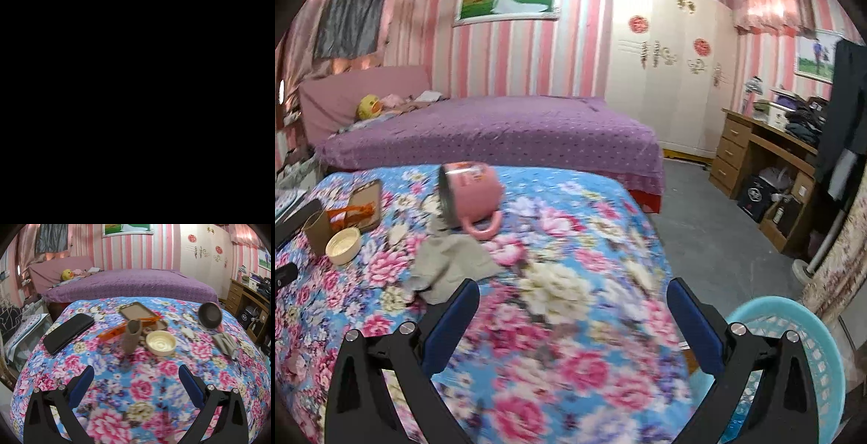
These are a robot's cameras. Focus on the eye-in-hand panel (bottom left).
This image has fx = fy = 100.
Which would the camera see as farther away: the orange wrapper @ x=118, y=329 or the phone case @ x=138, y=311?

Looks like the phone case.

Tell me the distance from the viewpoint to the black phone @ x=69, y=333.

Maybe 22.3 centimeters.

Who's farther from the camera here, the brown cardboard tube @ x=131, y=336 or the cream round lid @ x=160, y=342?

The farther one is the cream round lid.

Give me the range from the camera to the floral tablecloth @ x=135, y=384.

14.9 centimeters or so.

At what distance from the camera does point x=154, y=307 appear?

32.2 centimeters.

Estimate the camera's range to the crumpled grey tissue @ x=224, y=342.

18.1 centimeters, roughly.

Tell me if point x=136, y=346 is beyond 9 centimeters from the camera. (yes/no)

yes

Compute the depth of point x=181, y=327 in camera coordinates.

Close to 25.6 centimeters.

